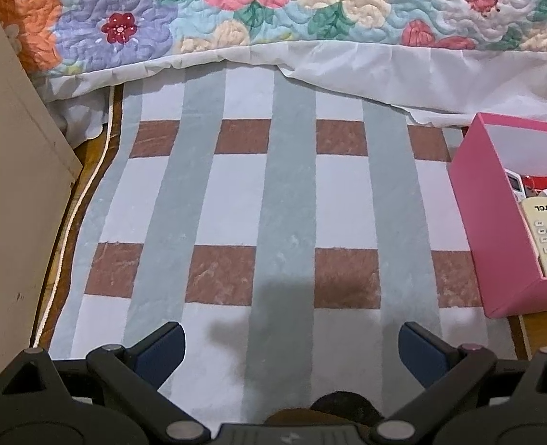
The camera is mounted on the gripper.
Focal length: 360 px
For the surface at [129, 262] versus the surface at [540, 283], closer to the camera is the surface at [540, 283].
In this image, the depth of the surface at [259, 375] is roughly 323 mm.
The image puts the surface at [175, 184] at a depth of 452 mm.
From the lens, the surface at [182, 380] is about 323 mm away.
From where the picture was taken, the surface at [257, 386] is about 317 mm away.
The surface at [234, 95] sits 510 mm from the camera.
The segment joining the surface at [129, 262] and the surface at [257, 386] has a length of 203 mm.
